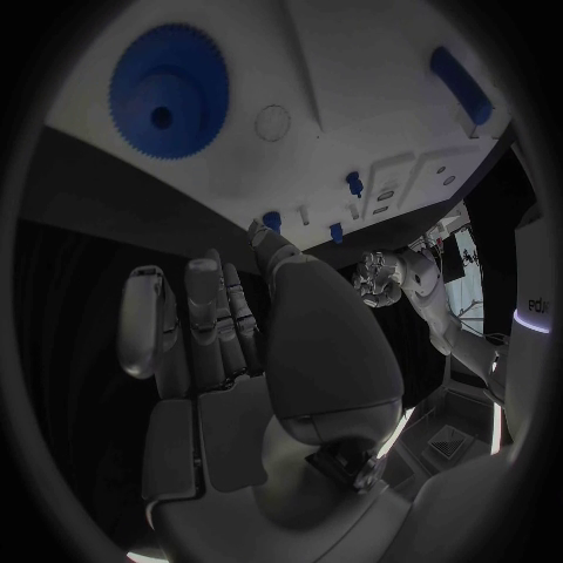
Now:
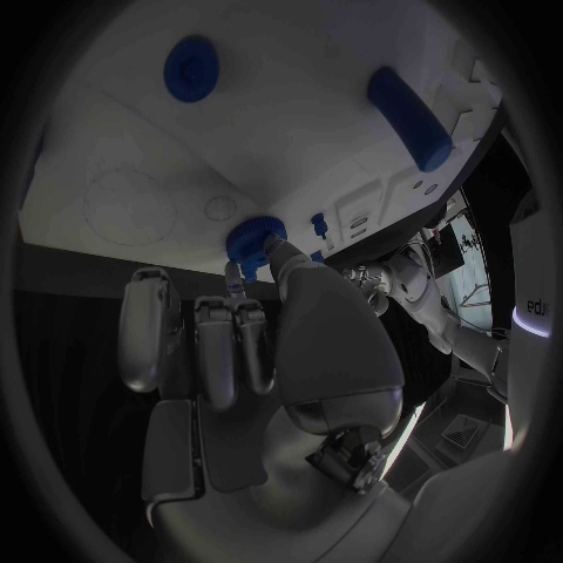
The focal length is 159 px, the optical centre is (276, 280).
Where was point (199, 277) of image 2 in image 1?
[218, 224]
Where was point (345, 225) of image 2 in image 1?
[373, 194]
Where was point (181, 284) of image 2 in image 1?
[195, 230]
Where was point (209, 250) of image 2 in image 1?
[240, 186]
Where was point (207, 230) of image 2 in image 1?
[248, 152]
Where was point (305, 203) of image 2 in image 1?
[348, 153]
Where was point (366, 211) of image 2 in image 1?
[395, 183]
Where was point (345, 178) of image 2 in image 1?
[387, 139]
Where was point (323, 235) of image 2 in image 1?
[358, 194]
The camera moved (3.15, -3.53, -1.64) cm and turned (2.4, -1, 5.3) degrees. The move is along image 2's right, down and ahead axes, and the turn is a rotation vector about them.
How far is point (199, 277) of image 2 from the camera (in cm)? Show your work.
In image 1: (218, 224)
Lens distortion: too large to triangulate
Depth by eye ~ 19.4 cm
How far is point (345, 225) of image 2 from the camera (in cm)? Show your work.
In image 1: (373, 194)
Lens distortion: too large to triangulate
Depth by eye ~ 18.7 cm
